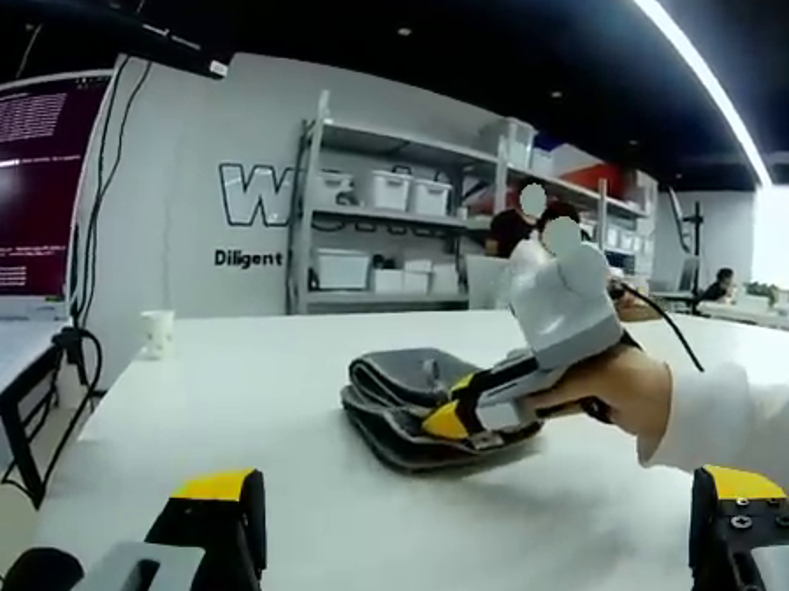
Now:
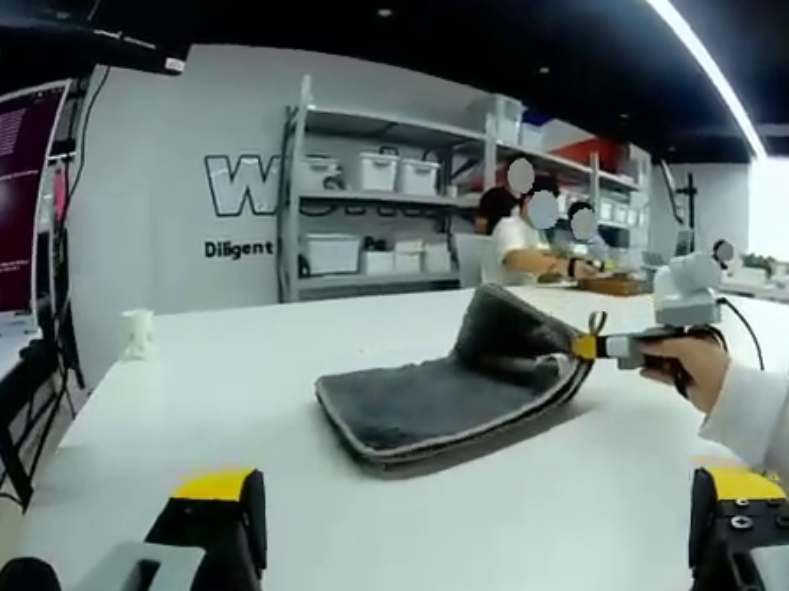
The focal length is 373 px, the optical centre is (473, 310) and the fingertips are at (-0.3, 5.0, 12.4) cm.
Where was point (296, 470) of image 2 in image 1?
[302, 473]
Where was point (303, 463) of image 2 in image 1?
[312, 466]
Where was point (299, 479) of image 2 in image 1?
[305, 481]
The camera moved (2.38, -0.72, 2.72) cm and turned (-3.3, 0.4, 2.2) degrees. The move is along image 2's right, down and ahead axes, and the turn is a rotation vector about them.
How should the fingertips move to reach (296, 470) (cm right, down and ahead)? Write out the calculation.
Match in image 1: (302, 473)
Lens distortion: too large to triangulate
Estimated depth ≈ 27.7 cm
Right of the camera ≈ -15.4 cm
Down from the camera ≈ 13.9 cm
Offset = (right, down, depth) - fingertips = (-15.4, 13.9, 27.7) - (-0.3, 5.0, 12.4) = (-15.1, 8.9, 15.3) cm
Between the fingers? no
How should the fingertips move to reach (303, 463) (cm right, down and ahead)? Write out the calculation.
Match in image 1: (312, 466)
Lens distortion: too large to triangulate
Estimated depth ≈ 29.0 cm
Right of the camera ≈ -15.3 cm
Down from the camera ≈ 13.7 cm
Offset = (right, down, depth) - fingertips = (-15.3, 13.7, 29.0) - (-0.3, 5.0, 12.4) = (-15.0, 8.7, 16.6) cm
Between the fingers? no
